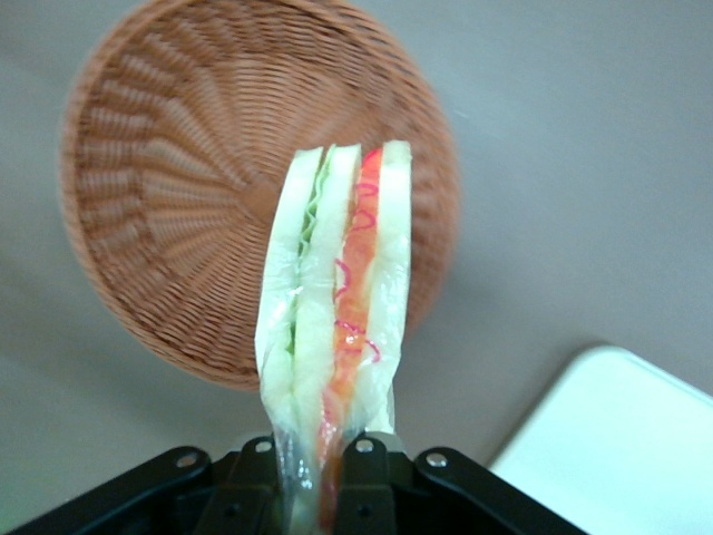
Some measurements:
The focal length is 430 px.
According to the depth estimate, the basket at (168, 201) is 360 millimeters from the camera.
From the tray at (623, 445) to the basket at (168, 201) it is 447 millimeters.
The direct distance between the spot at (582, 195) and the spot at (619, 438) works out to 219 millimeters.
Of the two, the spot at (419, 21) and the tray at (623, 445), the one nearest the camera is the spot at (419, 21).
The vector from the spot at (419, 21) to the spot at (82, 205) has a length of 289 millimeters.
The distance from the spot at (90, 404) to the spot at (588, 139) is 513 millimeters.
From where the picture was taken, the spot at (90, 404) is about 434 millimeters away.
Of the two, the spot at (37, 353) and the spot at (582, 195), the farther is the spot at (37, 353).
